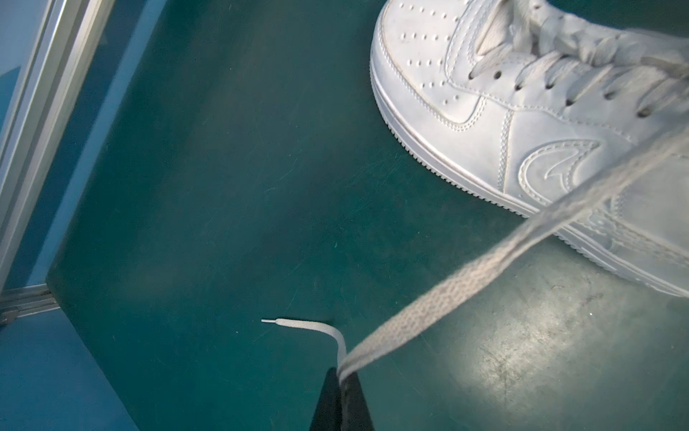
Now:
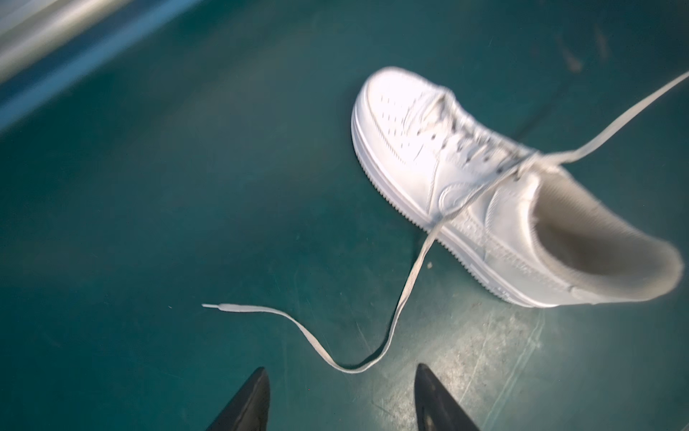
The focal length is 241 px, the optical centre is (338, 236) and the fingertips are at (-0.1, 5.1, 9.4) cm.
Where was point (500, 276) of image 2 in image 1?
[640, 268]
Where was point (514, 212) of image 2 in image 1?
[680, 186]
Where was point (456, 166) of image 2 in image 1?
[546, 115]
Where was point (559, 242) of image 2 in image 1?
out of view
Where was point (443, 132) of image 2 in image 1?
[515, 61]
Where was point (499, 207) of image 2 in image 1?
[644, 181]
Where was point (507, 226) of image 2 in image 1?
[663, 209]
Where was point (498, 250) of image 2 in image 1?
[640, 242]
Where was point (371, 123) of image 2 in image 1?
[396, 78]
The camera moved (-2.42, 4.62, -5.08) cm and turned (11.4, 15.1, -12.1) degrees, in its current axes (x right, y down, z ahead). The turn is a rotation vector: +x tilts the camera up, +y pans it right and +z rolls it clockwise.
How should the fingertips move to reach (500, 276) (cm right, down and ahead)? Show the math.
In image 1: (640, 268)
Lens distortion: small
With the camera's turn undone = (640, 268) rotated by (-11.4, -15.1, 12.1) degrees = (513, 352)
Shift in y = 352 - 276 = 76 px
Pixels from centre = 352 - 236 = 116 px
Depth = (focal length · move down - pixels from centre · move ahead) / shift = (241 · 4.62 - 116 · (-5.08)) / 76 = (1113.42 - (-589.28)) / 76 = 1702.7 / 76 = 22.4 cm
Right of the camera ≈ 15.0 cm
Down from the camera ≈ 3.4 cm
Offset = (right, down, depth) - fingertips = (15.0, 3.4, 22.4) - (-0.1, 5.1, 9.4) = (15.1, -1.7, 13.0) cm
Would closing now pinch that exact spot? no
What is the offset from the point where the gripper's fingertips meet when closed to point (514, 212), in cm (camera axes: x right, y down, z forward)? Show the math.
In image 1: (680, 186)
Lens distortion: small
With the camera's turn undone = (680, 186) rotated by (-11.4, -15.1, 12.1) degrees = (538, 290)
Shift in y = 290 - 212 = 78 px
Pixels from centre = 290 - 236 = 54 px
Depth = (focal length · move down - pixels from centre · move ahead) / shift = (241 · 4.62 - 54 · (-5.08)) / 78 = (1113.42 - (-274.32)) / 78 = 1387.74 / 78 = 17.8 cm
Right of the camera = (x - centre x) · depth / focal length = (514 - 338) · 17.8 / 241 = 13.0 cm
Down from the camera = (y - centre y) · depth / focal length = (212 - 236) · 17.8 / 241 = -1.8 cm
Offset = (right, down, depth) - fingertips = (13.0, -1.8, 17.8) - (-0.1, 5.1, 9.4) = (13.1, -6.9, 8.4) cm
Would closing now pinch that exact spot? no
